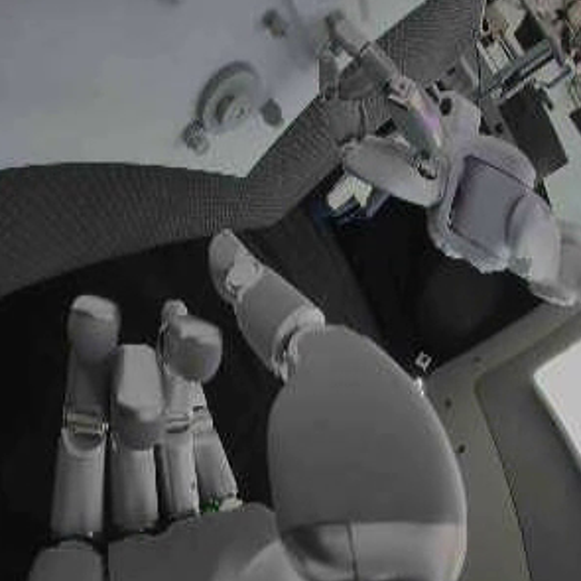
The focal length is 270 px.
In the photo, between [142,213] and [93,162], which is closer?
[93,162]

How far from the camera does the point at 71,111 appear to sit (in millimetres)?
112

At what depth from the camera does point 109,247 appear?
256mm

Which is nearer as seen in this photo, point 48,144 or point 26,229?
point 48,144

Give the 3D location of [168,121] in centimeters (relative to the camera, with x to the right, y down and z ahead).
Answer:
(-9.2, -11.5, 18.9)

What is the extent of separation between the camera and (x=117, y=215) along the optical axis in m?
0.228

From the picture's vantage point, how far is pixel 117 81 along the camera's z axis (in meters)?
0.126

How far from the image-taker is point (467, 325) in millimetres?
3600

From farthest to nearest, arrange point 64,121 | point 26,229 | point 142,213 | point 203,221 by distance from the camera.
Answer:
point 203,221 → point 142,213 → point 26,229 → point 64,121

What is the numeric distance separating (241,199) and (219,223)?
53 millimetres

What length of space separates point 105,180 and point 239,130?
151 mm

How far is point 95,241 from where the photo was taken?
0.226 m

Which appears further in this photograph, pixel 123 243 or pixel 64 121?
pixel 123 243

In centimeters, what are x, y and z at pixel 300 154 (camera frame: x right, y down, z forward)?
(2.3, -19.9, 47.5)

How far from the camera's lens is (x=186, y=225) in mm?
380

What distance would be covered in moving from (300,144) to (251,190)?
0.104 meters

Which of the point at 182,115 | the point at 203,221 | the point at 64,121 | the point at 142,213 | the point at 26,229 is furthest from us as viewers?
the point at 203,221

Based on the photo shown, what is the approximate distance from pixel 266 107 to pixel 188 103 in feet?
0.335

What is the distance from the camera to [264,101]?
0.869 ft

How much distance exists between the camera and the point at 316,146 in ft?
1.605

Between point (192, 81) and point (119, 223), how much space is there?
143 millimetres

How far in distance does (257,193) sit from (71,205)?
1.175 ft

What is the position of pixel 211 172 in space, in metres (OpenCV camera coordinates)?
(-0.093, -0.121, 0.314)
